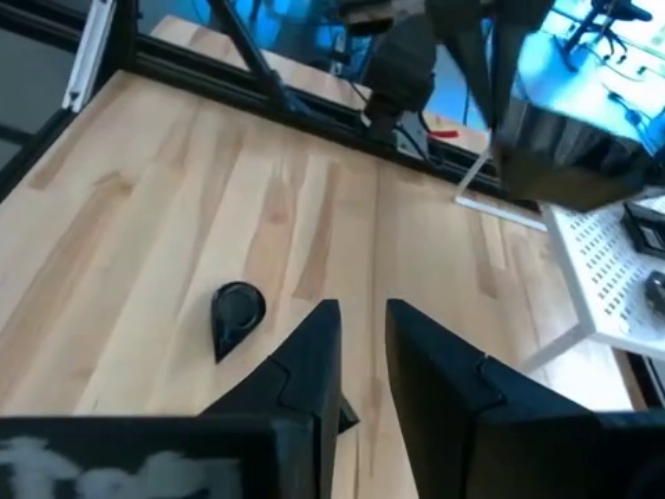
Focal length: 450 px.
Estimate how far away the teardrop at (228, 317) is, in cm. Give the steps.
Physical size ≈ 4.5 cm
Opposite edges: (212, 301), (247, 335)
Apparent size = √((247 - 212)² + (335 - 301)²) = 49 px
Depth = focal length × physical size / apparent size = 450 × 4.5 / 49 = 41.3 cm
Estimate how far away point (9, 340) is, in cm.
34.2
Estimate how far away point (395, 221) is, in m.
0.584
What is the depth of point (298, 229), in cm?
51.9
